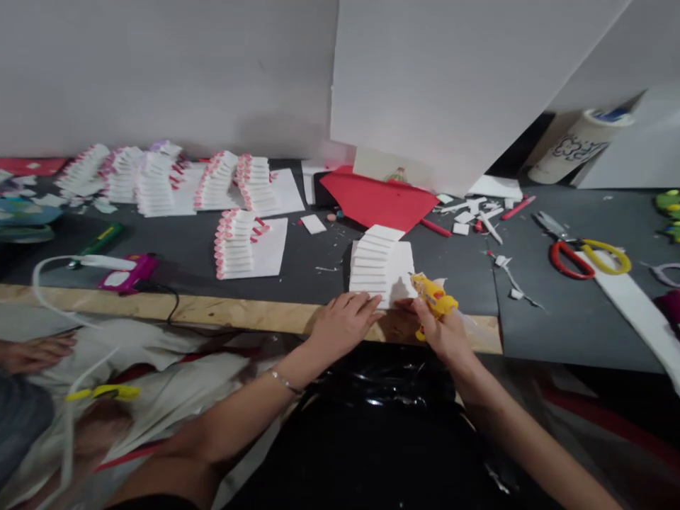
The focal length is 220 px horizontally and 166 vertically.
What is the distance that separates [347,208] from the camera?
20.03 inches

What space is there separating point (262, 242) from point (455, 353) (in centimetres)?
43.4

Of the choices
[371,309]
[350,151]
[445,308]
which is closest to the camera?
[445,308]

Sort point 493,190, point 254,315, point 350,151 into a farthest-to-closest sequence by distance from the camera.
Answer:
point 350,151 > point 493,190 > point 254,315

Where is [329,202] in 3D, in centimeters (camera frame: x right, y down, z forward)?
(-2.5, -17.0, 55.3)

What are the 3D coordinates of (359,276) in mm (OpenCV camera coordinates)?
(37, 53, 406)

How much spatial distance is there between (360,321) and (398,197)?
382 millimetres

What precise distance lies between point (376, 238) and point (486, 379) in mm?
313

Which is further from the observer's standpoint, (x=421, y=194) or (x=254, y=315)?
(x=421, y=194)

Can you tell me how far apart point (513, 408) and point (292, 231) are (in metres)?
0.515

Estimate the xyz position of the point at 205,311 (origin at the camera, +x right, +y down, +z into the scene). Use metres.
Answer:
(-0.250, 0.139, 0.428)

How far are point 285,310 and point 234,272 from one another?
0.149m

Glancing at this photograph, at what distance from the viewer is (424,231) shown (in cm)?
48.2

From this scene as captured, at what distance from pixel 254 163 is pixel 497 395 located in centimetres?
69.8

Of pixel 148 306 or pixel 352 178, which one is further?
pixel 352 178

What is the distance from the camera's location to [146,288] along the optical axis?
45.0 cm

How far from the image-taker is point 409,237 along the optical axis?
18.93 inches

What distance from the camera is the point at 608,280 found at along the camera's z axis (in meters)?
0.379

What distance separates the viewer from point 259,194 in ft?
1.800

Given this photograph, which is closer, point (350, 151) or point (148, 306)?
point (148, 306)

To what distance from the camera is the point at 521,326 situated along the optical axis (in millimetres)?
347

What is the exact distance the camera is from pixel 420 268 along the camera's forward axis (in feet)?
1.424

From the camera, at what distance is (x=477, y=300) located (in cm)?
38.1
